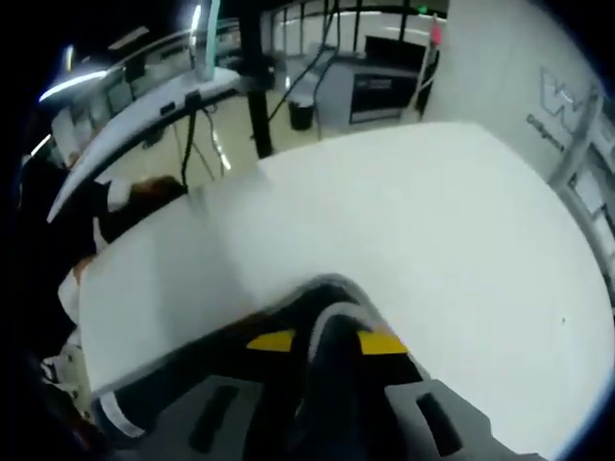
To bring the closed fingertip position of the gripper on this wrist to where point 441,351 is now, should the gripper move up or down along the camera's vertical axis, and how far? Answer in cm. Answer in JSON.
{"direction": "down", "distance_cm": 3.6}

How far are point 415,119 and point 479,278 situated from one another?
8.158 ft

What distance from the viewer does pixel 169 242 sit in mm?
177

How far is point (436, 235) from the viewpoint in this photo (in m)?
0.194

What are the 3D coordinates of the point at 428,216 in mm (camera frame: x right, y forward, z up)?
(123, 210, 27)

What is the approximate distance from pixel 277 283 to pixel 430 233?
0.161m

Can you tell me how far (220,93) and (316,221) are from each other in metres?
0.158

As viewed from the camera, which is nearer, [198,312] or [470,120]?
[198,312]

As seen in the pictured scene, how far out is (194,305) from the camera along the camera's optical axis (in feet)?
0.469

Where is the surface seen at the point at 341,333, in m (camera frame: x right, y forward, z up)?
(0.012, 0.106, -0.053)

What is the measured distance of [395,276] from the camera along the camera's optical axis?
0.548ft

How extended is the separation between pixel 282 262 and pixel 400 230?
120mm

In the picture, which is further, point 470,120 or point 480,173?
point 470,120

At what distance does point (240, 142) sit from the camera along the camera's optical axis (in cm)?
161.0

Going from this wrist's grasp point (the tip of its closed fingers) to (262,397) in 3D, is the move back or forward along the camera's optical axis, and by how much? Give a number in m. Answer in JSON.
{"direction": "back", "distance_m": 0.073}

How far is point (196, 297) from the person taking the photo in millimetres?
148

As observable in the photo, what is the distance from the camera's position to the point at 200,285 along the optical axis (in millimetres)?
154

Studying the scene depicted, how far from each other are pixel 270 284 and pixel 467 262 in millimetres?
198

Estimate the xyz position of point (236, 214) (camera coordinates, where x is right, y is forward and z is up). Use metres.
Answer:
(-0.088, 0.201, 0.027)

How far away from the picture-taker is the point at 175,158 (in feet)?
4.117

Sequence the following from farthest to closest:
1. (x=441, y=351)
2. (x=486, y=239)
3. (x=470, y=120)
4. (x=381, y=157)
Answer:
(x=470, y=120)
(x=381, y=157)
(x=486, y=239)
(x=441, y=351)

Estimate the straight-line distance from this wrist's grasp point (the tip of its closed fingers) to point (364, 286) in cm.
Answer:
4.5

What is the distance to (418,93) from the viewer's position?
1644 millimetres

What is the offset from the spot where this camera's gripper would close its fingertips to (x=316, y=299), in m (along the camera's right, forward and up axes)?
(-0.014, 0.001, 0.017)

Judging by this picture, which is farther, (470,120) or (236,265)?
(470,120)

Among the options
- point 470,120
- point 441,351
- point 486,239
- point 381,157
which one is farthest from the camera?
point 470,120

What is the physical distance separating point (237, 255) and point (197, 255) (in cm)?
4.4
